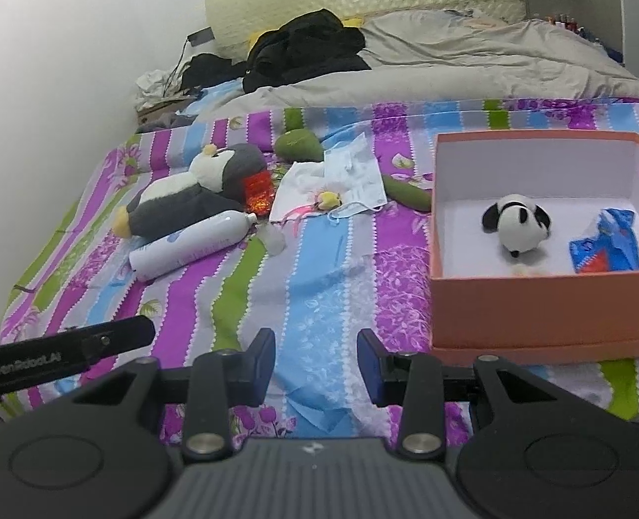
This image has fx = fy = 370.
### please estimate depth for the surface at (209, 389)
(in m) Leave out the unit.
0.077

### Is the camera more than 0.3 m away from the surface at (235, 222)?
Yep.

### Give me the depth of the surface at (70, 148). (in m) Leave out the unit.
1.341

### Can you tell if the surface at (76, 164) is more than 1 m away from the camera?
Yep.

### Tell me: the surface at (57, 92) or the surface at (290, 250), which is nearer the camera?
surface at (290, 250)

